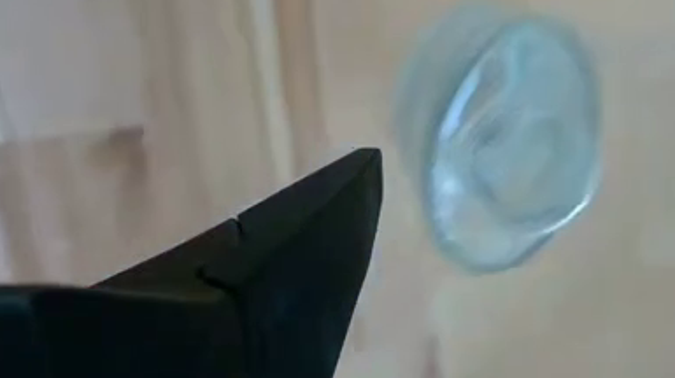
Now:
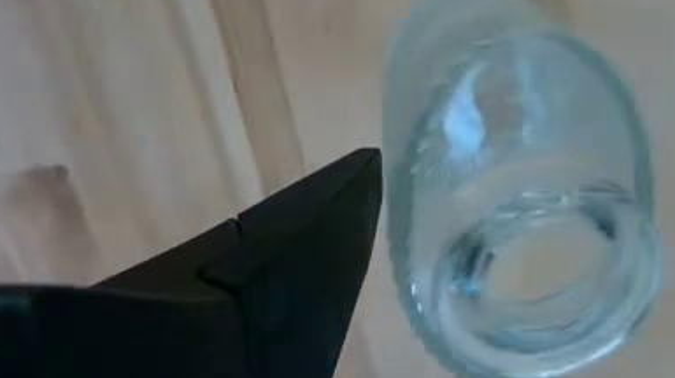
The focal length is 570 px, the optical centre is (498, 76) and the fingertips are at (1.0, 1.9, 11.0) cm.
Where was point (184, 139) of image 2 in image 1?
[238, 117]
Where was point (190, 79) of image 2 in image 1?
[249, 71]
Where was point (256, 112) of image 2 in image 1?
[296, 103]
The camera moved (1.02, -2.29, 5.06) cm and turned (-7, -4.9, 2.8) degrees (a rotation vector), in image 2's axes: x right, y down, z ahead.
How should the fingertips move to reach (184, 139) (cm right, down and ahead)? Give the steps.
Match in image 1: (238, 117)
Lens distortion: small
With the camera's turn undone = (238, 117) rotated by (7, 4.9, -2.8) degrees = (296, 58)
Disparity in x = 296 - 184 = 112 px
Pixels from centre = 296 - 498 = -202 px
Depth = (focal length * move right - pixels from centre * move ahead) / disparity = (570 * 1.02 - (-202) * 5.06) / 112 = (581.4 - (-1022.12)) / 112 = 1603.52 / 112 = 14.3 cm
Right of the camera = (x - centre x) * depth / focal length = (184 - 498) * 14.3 / 570 = -7.9 cm
Down from the camera = (y - centre y) * depth / focal length = (139 - 76) * 14.3 / 570 = 1.6 cm
Offset = (right, down, depth) - fingertips = (-7.9, 1.6, 14.3) - (1.0, 1.9, 11.0) = (-8.9, -0.3, 3.3) cm
Would closing now pinch that exact spot? no
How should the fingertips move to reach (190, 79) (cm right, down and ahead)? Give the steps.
Match in image 1: (249, 71)
Lens distortion: small
With the camera's turn undone = (249, 71) rotated by (7, 4.9, -2.8) degrees = (302, 13)
Disparity in x = 302 - 190 = 112 px
Pixels from centre = 302 - 498 = -196 px
Depth = (focal length * move right - pixels from centre * move ahead) / disparity = (570 * 1.02 - (-196) * 5.06) / 112 = (581.4 - (-991.76)) / 112 = 1573.16 / 112 = 14.0 cm
Right of the camera = (x - centre x) * depth / focal length = (190 - 498) * 14.0 / 570 = -7.6 cm
Down from the camera = (y - centre y) * depth / focal length = (79 - 76) * 14.0 / 570 = 0.1 cm
Offset = (right, down, depth) - fingertips = (-7.6, 0.1, 14.0) - (1.0, 1.9, 11.0) = (-8.6, -1.8, 3.0) cm
Would closing now pinch that exact spot? no
